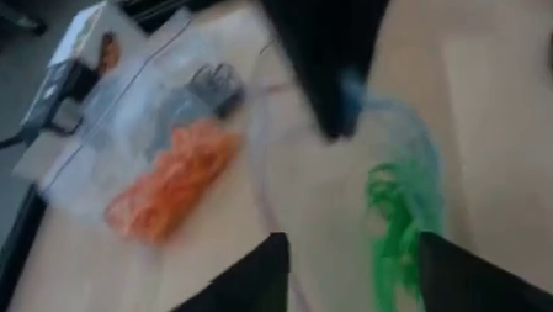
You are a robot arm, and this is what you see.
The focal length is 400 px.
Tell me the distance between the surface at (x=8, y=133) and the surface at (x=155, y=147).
263.6 centimeters
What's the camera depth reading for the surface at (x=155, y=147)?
39.8 centimeters
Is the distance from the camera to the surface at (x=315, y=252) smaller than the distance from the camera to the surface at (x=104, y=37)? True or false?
true
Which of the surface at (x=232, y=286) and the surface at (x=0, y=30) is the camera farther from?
the surface at (x=0, y=30)
